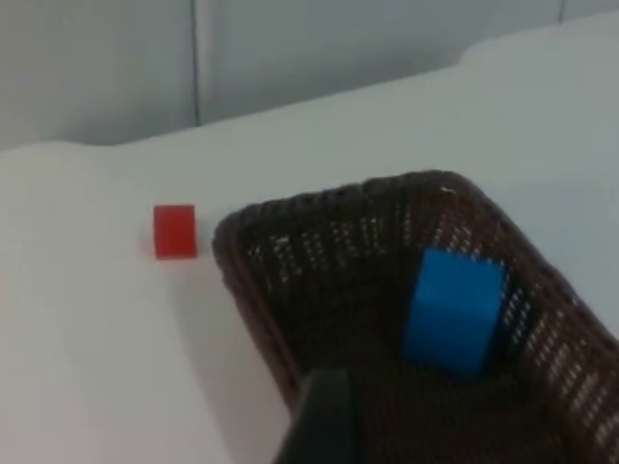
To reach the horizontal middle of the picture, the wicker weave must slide left.
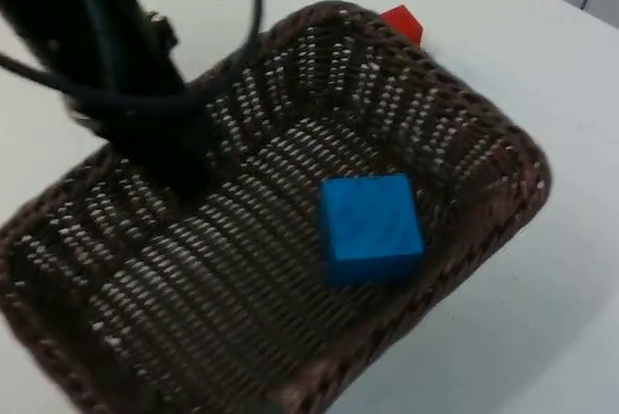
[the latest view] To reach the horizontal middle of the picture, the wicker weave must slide right.
